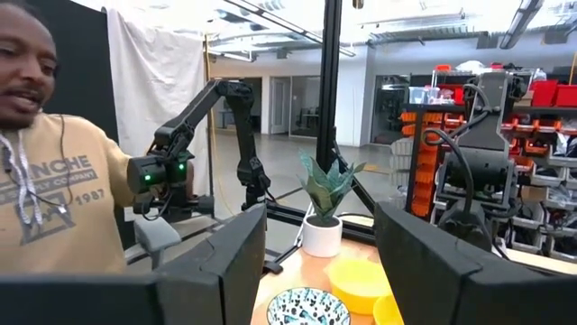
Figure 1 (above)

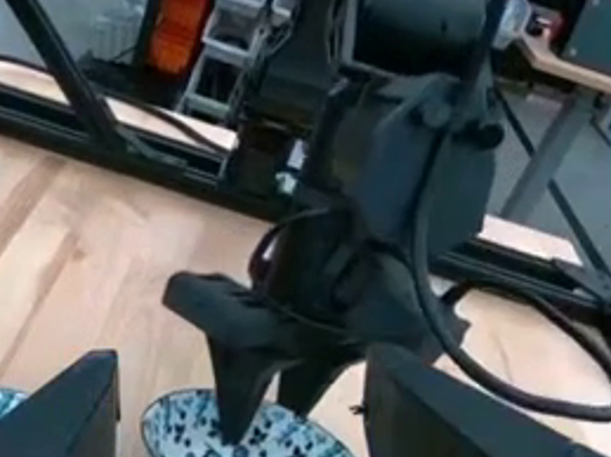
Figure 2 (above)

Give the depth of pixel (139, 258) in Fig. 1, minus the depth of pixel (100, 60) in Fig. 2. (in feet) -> -2.1 feet
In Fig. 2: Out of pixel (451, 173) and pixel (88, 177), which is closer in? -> pixel (451, 173)
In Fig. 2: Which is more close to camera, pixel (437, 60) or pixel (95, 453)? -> pixel (95, 453)
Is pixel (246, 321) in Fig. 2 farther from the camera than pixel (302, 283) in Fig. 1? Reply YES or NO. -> NO
